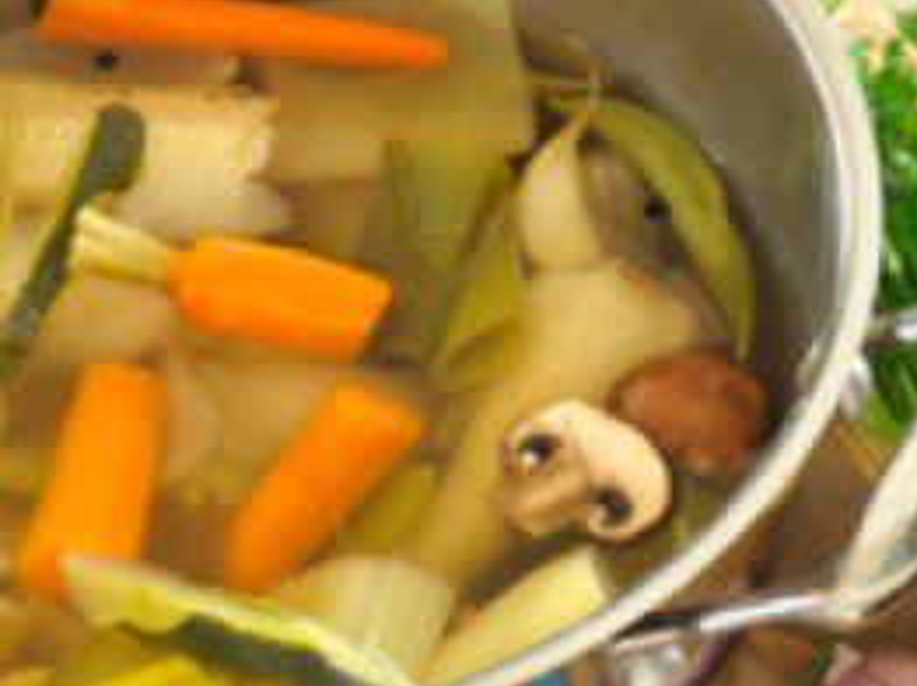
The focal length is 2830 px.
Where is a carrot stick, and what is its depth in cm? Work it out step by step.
Pixel: (222, 26)
Edge pixels: (47, 5), (446, 54)
Span in pixels = √((446 − 47)² + (54 − 5)²) = 402 px
Real span ≈ 11.3 cm
Distance from the camera = focal length × real span / span in pixels = 2830 × 11.3 / 402 = 79.5 cm
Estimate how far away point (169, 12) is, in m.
0.798
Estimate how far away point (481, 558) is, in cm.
68.4
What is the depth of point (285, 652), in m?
0.642
